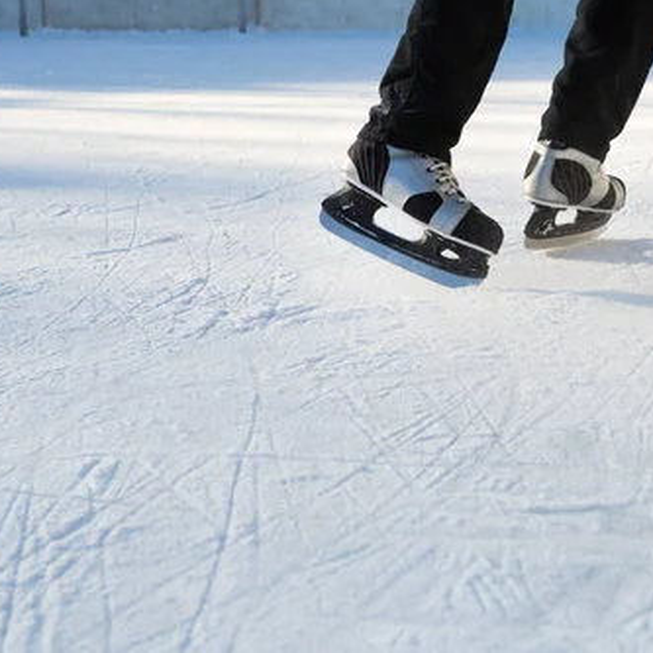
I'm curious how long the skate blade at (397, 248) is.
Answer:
0.27 metres, roughly.
